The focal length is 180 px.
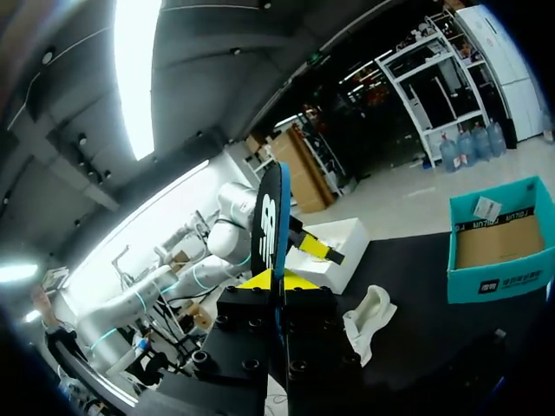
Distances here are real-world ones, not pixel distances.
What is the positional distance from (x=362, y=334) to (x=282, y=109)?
5.086 meters

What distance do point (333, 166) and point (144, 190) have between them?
461.2 centimetres

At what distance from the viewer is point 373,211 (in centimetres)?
239.4

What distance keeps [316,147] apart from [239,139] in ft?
9.149

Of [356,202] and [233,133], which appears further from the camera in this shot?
[233,133]

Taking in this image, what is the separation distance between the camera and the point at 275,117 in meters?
4.767

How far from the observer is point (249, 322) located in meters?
0.067

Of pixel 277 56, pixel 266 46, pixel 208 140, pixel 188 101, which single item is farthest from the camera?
pixel 208 140

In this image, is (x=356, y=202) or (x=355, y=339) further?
(x=356, y=202)

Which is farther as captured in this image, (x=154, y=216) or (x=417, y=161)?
(x=154, y=216)

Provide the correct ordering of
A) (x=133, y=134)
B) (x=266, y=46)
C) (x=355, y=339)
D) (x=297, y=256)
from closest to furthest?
(x=355, y=339)
(x=297, y=256)
(x=133, y=134)
(x=266, y=46)

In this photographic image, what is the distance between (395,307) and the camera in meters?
0.398

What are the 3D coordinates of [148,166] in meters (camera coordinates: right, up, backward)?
(-3.413, 0.987, -3.872)

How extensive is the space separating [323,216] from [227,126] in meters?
3.687

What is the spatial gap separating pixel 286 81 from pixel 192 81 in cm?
188.6

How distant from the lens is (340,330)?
61 mm

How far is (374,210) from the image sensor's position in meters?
2.388

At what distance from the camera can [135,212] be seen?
3.587 m

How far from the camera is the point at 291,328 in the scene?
6.5 centimetres

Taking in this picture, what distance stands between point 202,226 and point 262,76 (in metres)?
3.288

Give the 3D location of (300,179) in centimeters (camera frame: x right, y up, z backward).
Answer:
(44.1, 50.5, -373.3)

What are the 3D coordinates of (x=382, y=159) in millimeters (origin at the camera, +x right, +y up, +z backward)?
(2353, 1009, -3602)

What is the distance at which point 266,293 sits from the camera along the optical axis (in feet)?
0.270
